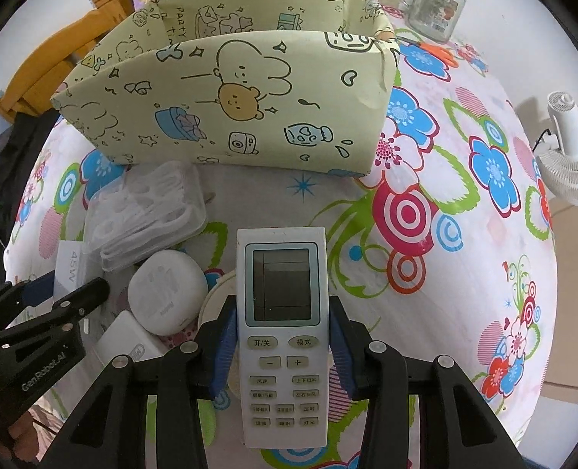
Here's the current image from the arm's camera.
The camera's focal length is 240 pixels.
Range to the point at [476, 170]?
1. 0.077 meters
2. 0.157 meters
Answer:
2. 0.157 meters
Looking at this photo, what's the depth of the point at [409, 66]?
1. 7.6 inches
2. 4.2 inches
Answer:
1. 7.6 inches
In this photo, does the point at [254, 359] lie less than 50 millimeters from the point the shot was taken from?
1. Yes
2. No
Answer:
2. No
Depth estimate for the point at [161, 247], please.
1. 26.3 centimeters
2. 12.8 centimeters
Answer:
2. 12.8 centimeters
